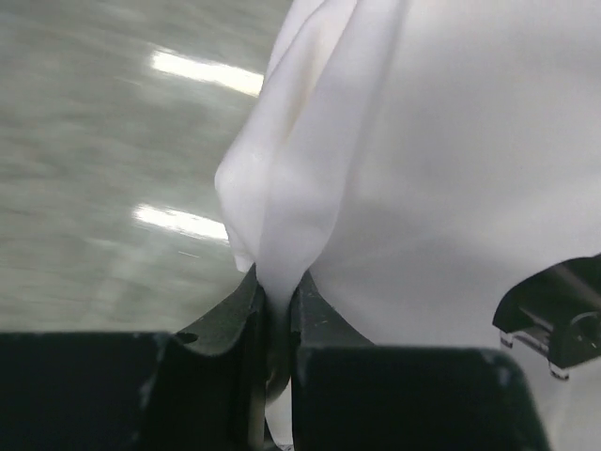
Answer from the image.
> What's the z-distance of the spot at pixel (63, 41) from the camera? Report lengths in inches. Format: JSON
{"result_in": 5.2}
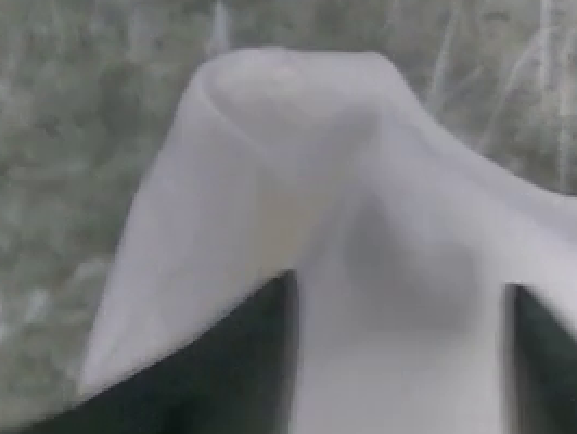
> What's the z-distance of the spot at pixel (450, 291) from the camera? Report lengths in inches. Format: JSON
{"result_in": 8.9}
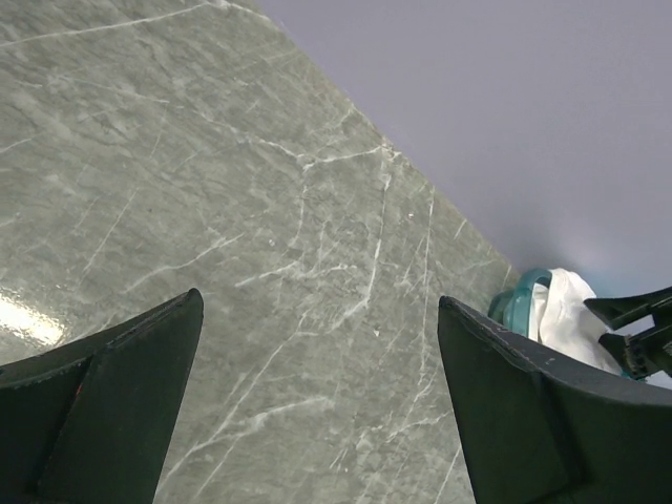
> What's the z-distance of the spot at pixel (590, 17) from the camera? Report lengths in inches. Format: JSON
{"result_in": 16.6}
